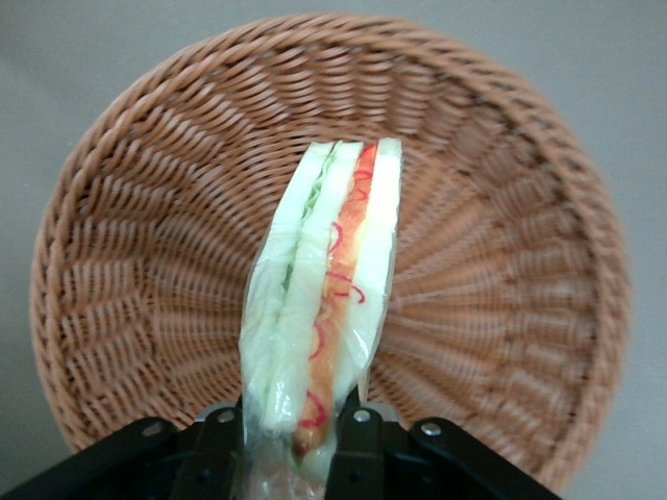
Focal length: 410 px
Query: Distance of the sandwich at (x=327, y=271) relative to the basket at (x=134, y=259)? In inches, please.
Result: 5.5 inches
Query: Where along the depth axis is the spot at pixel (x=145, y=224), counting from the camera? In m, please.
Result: 0.229 metres
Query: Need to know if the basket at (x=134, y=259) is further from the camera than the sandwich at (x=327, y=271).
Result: yes
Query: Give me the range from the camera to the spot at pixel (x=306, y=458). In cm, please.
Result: 12.7 centimetres
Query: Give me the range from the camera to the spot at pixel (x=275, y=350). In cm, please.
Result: 13.6 centimetres
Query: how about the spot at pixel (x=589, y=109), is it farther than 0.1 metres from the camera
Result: yes
